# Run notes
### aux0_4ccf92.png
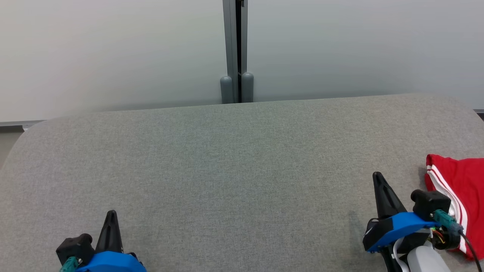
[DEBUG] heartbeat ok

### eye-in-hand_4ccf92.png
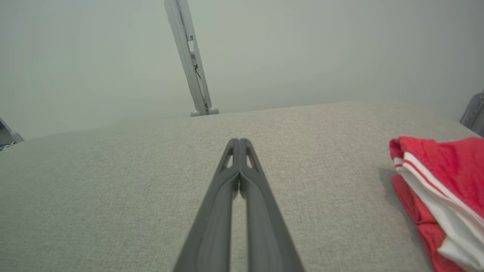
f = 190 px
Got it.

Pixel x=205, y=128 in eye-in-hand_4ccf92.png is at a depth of 0.37 m.
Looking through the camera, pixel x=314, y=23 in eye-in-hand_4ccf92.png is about 0.55 m away.
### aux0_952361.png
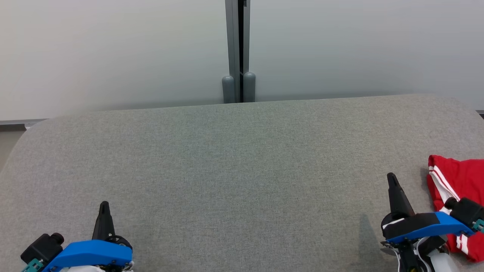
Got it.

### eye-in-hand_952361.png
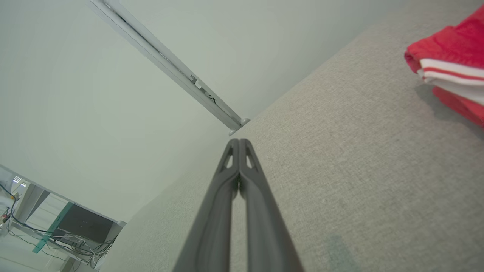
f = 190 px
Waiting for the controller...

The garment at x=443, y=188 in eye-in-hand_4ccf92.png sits 0.14 m from the camera.
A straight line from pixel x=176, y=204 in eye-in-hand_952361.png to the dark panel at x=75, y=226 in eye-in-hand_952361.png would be 2.02 m long.
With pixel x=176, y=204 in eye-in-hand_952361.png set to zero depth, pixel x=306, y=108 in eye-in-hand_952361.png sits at -0.11 m.
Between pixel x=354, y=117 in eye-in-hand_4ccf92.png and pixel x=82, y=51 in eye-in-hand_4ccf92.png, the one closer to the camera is pixel x=354, y=117 in eye-in-hand_4ccf92.png.
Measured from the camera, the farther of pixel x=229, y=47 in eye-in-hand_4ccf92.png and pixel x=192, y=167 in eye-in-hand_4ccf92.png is pixel x=229, y=47 in eye-in-hand_4ccf92.png.
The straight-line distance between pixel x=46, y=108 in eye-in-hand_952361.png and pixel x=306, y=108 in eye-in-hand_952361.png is 0.97 m.
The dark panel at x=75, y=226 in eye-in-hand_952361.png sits 1.67 m from the camera.
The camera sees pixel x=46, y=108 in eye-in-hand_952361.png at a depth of 0.71 m.
